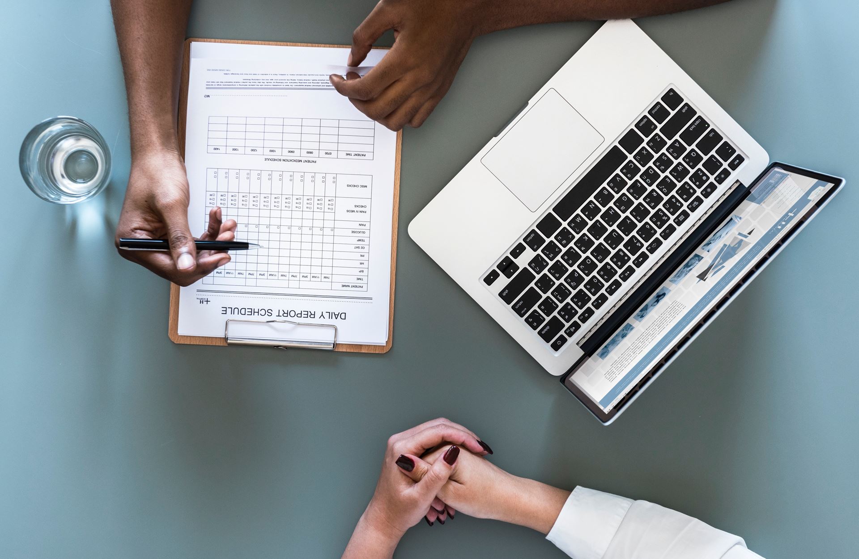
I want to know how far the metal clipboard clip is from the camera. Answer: 66.4cm
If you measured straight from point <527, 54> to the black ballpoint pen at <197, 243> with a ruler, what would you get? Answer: 38.3cm
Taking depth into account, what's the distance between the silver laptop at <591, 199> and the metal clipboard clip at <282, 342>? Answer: 35.2cm
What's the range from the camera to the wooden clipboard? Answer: 66.2cm
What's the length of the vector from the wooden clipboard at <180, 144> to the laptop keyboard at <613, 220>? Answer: 45.5cm
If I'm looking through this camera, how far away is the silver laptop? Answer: 63.9cm
